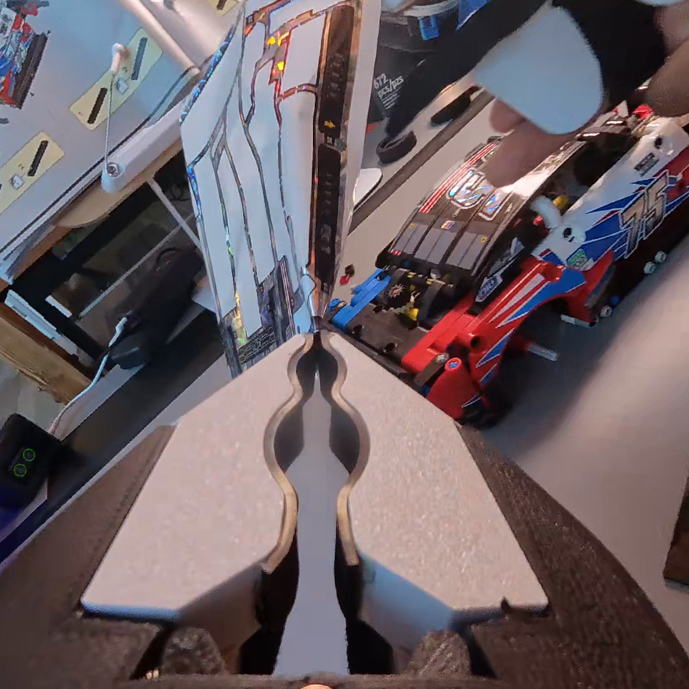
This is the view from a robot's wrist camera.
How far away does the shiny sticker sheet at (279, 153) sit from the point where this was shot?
Roughly 168 millimetres.

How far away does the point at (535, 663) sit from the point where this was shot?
Roughly 57 millimetres.

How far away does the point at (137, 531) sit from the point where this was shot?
Roughly 71 millimetres.

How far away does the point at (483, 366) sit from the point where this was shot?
Roughly 226 millimetres.

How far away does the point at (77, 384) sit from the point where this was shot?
Roughly 2412 millimetres.

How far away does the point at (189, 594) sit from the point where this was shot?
Roughly 62 millimetres.

